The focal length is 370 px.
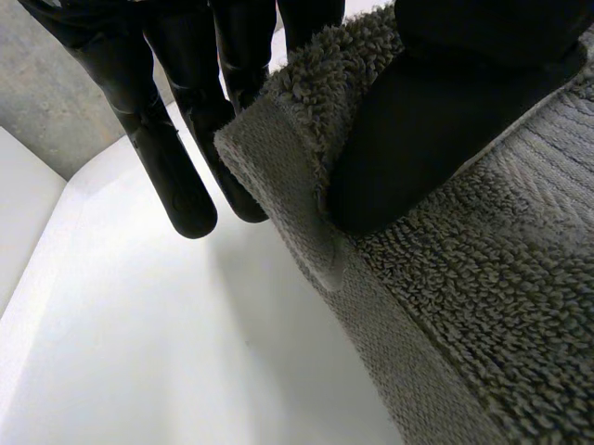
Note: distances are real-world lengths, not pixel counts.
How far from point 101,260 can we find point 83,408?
124mm

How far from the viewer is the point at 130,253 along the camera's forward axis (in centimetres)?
25.3

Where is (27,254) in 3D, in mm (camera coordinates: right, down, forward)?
(-274, 29, 366)

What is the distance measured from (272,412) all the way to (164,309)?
9.4cm

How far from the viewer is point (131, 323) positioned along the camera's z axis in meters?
0.198

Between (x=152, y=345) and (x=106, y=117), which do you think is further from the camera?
(x=106, y=117)

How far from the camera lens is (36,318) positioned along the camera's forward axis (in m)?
0.264

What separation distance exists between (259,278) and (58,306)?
179 mm

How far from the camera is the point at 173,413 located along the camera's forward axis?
142mm

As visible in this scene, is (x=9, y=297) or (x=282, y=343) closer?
(x=282, y=343)

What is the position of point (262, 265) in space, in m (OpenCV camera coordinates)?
(-0.017, 0.019, 0.174)

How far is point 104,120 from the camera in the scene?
496 millimetres

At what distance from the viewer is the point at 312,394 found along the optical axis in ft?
0.387

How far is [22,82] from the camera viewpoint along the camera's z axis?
17.60 inches

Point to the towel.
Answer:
(445, 279)

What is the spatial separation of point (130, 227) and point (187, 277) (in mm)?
114

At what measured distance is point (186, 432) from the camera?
5.24 inches

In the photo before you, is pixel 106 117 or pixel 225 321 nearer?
pixel 225 321
